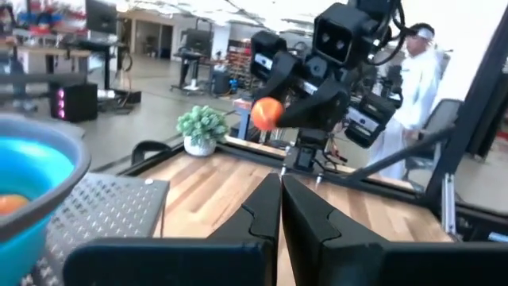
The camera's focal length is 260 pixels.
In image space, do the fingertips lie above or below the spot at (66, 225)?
The fingertips appear above the spot at (66, 225) in the shot.

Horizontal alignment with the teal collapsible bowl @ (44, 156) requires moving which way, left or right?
Pretty sure it's left.

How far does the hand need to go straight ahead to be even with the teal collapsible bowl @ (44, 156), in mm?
Roughly 100 mm.

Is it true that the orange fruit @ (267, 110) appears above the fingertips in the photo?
Yes.

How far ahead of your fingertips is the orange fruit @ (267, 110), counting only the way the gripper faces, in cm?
The orange fruit @ (267, 110) is 14.2 cm ahead.

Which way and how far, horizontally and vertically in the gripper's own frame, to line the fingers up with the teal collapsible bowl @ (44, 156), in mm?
The gripper should go 188 mm to the left and 27 mm down.

